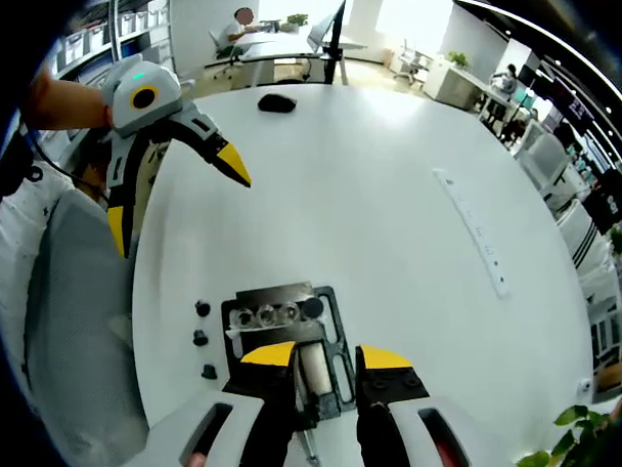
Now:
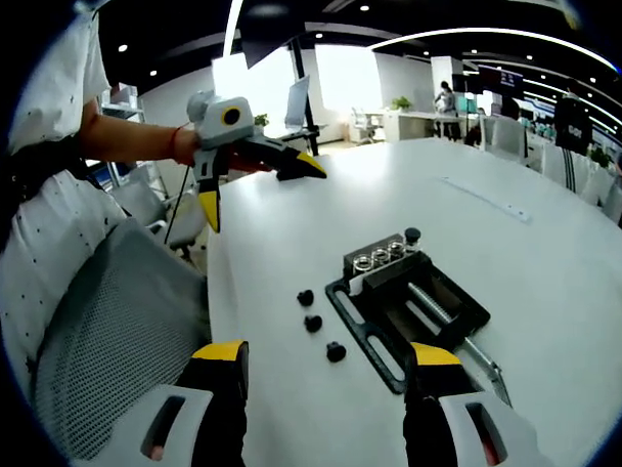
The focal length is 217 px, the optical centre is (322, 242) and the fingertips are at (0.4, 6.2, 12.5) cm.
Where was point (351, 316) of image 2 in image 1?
[233, 347]
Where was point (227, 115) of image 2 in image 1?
[138, 97]
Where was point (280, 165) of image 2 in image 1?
[204, 154]
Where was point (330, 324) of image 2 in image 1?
[215, 344]
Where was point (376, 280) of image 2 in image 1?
[255, 340]
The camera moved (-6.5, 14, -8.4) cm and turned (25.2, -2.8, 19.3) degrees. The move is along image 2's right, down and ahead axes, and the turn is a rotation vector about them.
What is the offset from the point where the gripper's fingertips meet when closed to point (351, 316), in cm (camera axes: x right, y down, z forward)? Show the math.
Match in image 1: (233, 347)
Lens distortion: too large to triangulate
Depth: about 22.1 cm
Right of the camera: about 3.1 cm
Down from the camera: about 8.0 cm
From the fingertips = (right, down, depth) - fingertips = (3.1, 8.0, 22.1) - (0.4, 6.2, 12.5) = (2.7, 1.8, 9.6) cm
Between the fingers? no
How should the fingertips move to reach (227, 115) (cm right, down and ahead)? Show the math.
Match in image 1: (138, 97)
Lens distortion: noticeable, but triangulation still works here
Without the rotation = (138, 97) rotated by (-25.2, 2.8, -19.3) degrees = (157, 265)
Parallax in y = 265 - 115 = 150 px
Pixels from centre = 265 - 242 = 23 px
Depth = (focal length * move down - pixels from centre * move ahead) / parallax = (217 * 14 - 23 * (-8.4)) / 150 = (3038 - (-193.2)) / 150 = 3231.2 / 150 = 21.5 cm
Right of the camera: about -11.6 cm
Down from the camera: about -15.6 cm
From the fingertips = (right, down, depth) - fingertips = (-11.6, -15.6, 21.5) - (0.4, 6.2, 12.5) = (-12.0, -21.8, 9.0) cm
Between the fingers? no
